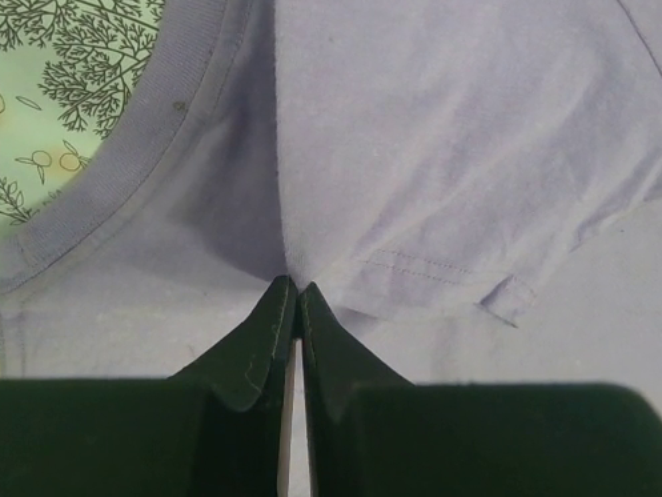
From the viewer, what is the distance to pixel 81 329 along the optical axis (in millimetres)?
214

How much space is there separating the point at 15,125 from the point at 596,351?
12.13 inches

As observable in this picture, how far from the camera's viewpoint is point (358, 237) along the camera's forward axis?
206 mm

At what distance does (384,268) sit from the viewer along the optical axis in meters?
0.22

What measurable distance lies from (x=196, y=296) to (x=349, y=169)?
0.09m

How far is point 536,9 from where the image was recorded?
7.04 inches

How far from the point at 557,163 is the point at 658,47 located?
5.4 cm

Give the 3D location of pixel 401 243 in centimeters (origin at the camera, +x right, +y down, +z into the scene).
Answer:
(2.9, -0.2, 22.1)

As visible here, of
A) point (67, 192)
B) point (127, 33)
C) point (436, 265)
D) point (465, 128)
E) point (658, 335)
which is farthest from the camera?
point (658, 335)

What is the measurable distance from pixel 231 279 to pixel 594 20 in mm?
168

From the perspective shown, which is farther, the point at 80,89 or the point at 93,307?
the point at 93,307

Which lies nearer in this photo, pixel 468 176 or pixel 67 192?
pixel 67 192

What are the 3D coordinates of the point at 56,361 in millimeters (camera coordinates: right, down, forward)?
(-119, 49, 220)

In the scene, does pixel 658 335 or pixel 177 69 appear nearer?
pixel 177 69

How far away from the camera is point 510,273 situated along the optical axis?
246 millimetres

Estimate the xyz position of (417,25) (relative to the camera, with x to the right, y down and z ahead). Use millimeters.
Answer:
(29, -74, 172)

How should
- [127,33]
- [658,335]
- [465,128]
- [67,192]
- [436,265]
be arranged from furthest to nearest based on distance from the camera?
[658,335]
[436,265]
[465,128]
[67,192]
[127,33]

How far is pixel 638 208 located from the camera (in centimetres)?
24.7

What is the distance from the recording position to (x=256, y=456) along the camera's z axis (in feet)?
0.17

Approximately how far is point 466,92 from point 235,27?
0.284 feet

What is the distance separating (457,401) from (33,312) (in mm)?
213

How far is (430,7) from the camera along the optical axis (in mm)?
170

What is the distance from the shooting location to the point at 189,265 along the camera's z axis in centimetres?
20.9
